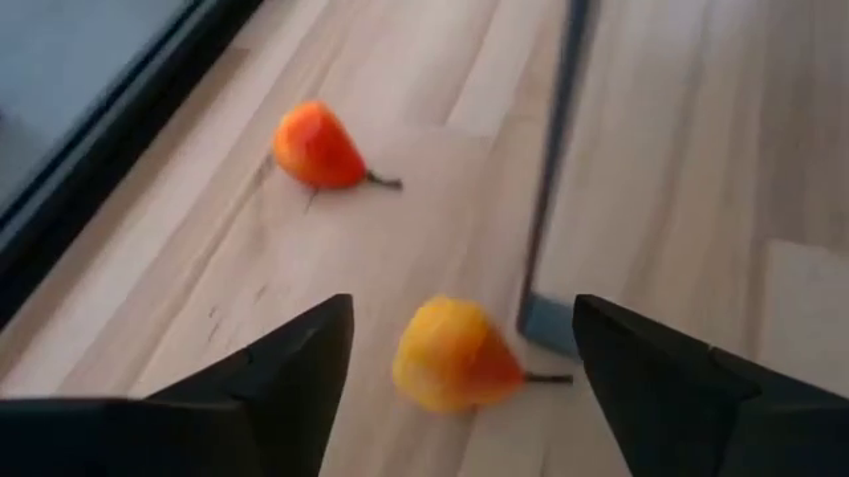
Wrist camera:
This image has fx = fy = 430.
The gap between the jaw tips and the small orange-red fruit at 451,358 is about 1.2cm.
